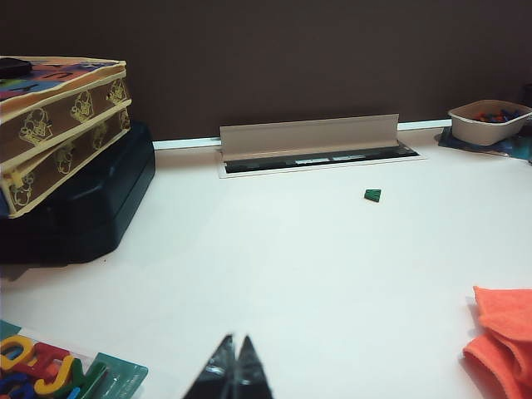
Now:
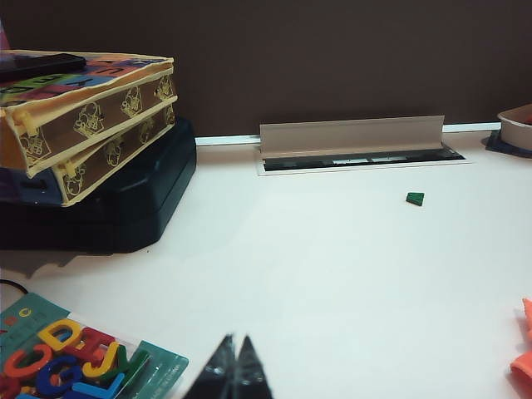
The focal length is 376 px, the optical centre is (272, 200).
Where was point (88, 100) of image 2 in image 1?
[34, 107]
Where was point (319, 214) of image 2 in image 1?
[281, 214]
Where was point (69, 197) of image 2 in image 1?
[17, 208]
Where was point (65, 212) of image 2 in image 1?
[13, 223]
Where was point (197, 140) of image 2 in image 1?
[155, 144]
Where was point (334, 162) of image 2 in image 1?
[296, 162]
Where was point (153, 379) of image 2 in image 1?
[111, 391]
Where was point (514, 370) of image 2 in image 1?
[466, 355]
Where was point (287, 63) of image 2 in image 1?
[244, 65]
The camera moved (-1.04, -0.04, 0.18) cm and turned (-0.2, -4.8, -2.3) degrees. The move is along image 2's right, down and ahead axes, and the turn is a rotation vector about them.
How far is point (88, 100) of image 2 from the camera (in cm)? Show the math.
In image 1: (34, 107)
Lens distortion: small
Corrected for the turn = (34, 107) rotated by (0.2, 4.8, 2.3) degrees = (79, 102)
Parallax in x = 79 - 88 = -9 px, too small to triangulate
Depth ≈ 38.4 cm
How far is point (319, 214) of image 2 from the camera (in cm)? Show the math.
In image 1: (281, 214)
Lens distortion: small
Corrected for the turn = (281, 214) rotated by (0.2, 4.8, 2.3) degrees = (312, 214)
Parallax in x = 312 - 319 = -7 px, too small to triangulate
Depth ≈ 54.0 cm
